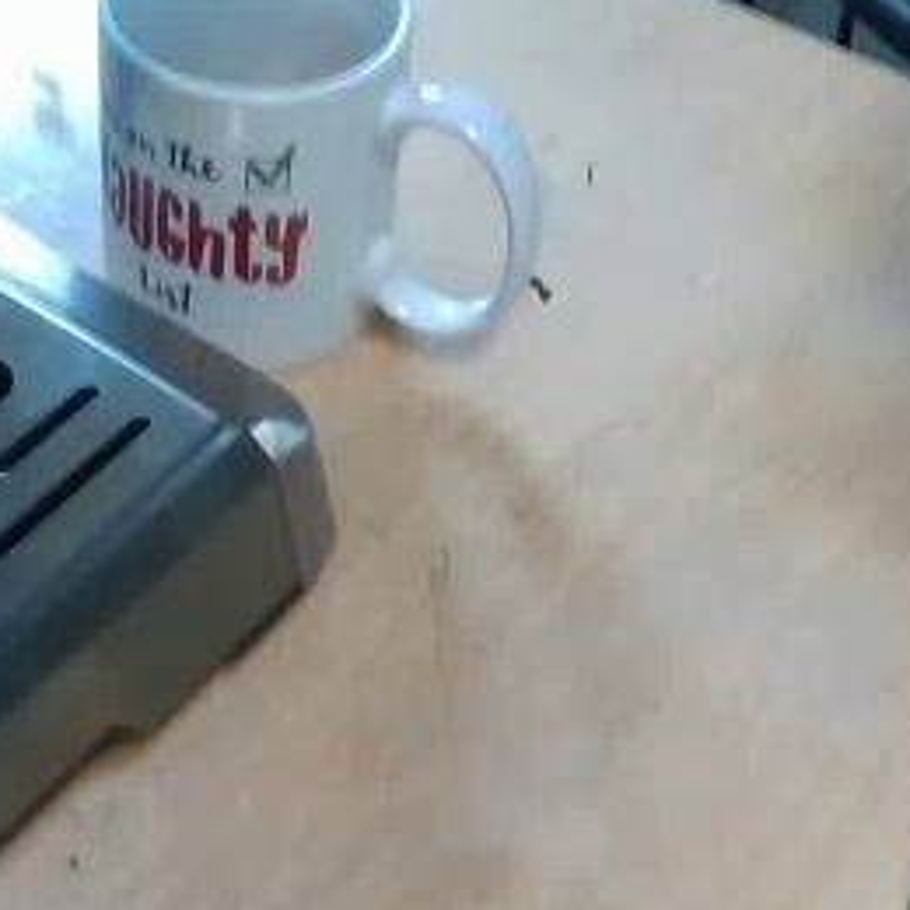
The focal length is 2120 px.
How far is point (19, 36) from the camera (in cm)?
68.4
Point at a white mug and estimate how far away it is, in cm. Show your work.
Location: (246, 141)
Edges: (100, 144), (524, 136)
Size in the image = √((524 - 100)² + (144 - 136)²) = 424 px
Actual size ≈ 10.8 cm
Distance = focal length · actual size / size in the image = 2120 · 10.8 / 424 = 54.0 cm
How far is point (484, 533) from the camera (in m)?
0.54
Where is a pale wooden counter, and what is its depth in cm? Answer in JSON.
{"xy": [698, 589], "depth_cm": 52.5}
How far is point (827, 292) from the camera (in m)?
0.61
